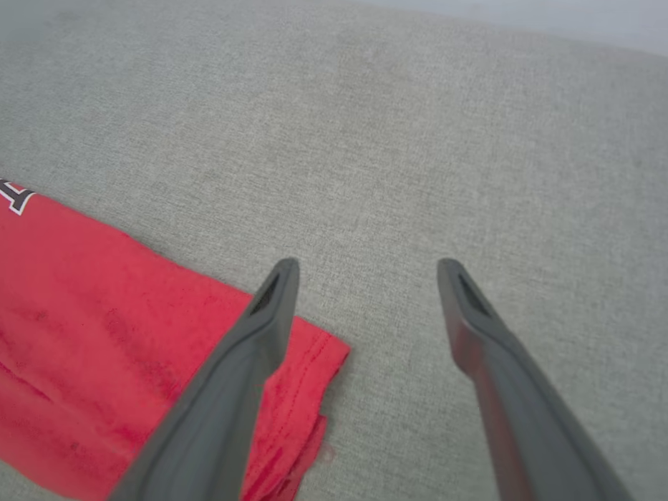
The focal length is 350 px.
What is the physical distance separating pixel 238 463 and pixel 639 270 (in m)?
0.23

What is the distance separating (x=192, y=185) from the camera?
0.787 ft

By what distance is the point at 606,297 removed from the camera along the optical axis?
17.8cm

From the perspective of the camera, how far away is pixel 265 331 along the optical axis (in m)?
0.08

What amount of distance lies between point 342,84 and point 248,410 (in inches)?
10.12

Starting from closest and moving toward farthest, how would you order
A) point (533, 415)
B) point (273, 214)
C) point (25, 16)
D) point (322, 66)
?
point (533, 415), point (273, 214), point (322, 66), point (25, 16)

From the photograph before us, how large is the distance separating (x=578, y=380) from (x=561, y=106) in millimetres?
192

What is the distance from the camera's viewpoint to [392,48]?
289 mm

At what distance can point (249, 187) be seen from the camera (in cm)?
23.3

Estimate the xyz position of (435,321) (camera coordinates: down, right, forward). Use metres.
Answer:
(0.038, 0.054, 0.183)

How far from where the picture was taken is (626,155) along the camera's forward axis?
0.706ft

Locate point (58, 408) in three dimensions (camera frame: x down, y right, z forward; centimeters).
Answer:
(8.4, -14.6, 19.1)

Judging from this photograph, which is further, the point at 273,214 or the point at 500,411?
the point at 273,214

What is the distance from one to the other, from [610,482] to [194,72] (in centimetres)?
34.7

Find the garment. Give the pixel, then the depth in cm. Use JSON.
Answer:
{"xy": [49, 310], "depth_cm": 21.6}

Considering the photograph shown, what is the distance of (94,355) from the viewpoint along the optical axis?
7.87 inches

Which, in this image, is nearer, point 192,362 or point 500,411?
point 500,411

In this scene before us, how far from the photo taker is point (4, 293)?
0.23 m
